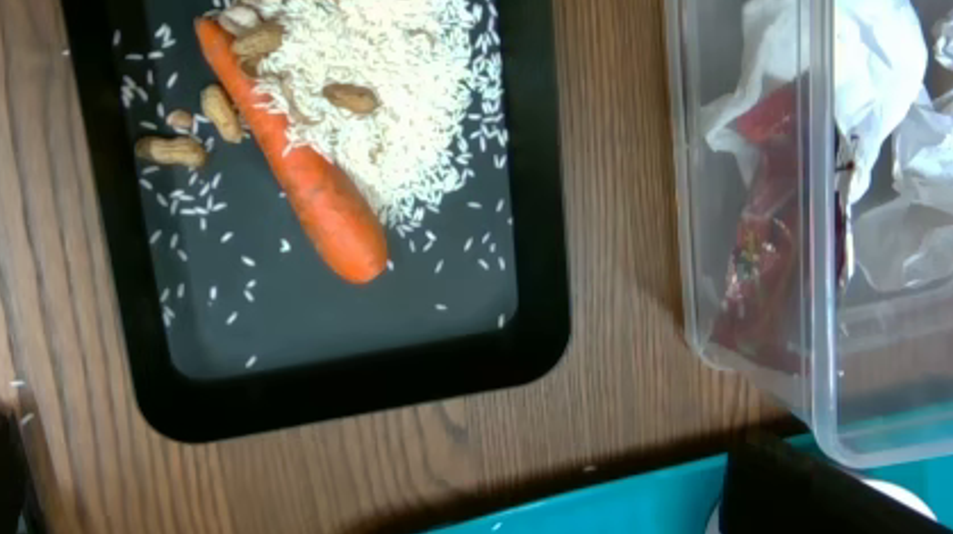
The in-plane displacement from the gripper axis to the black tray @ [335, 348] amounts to 1 inch left and 6 inches down.
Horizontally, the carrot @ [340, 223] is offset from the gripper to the left.
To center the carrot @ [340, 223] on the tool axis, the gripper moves 1 inch left and 3 inches down.
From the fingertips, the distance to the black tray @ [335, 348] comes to 10 inches.
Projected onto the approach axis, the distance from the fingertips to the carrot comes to 8 inches.
